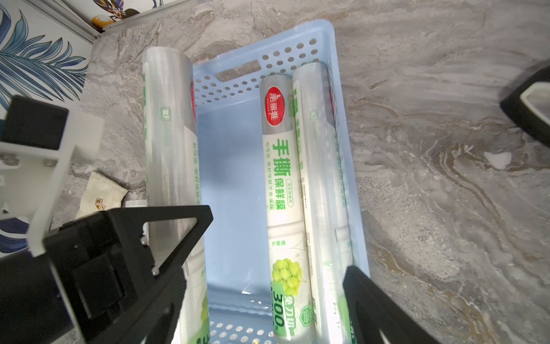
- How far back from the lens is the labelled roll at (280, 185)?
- I'd estimate 23.4cm.
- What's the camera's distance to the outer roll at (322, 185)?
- The camera is 22.0cm from the outer roll at (322, 185).
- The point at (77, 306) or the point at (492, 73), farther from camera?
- It would be the point at (492, 73).
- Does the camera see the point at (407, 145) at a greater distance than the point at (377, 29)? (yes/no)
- no
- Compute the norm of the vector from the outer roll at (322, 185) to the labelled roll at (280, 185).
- It comes to 5.0cm.
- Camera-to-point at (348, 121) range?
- Its depth is about 26.6cm.
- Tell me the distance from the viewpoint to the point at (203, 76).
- 27.4cm.
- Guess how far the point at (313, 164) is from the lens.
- About 22.7cm.
